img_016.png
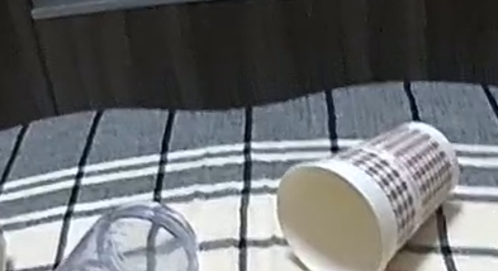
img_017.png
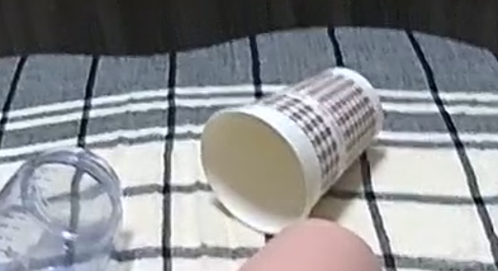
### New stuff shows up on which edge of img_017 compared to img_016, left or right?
right

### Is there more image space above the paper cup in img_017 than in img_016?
no

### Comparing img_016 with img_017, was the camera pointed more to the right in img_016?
no

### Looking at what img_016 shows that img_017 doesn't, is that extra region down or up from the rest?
up

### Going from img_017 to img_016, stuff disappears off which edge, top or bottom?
bottom

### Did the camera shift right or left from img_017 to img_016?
left

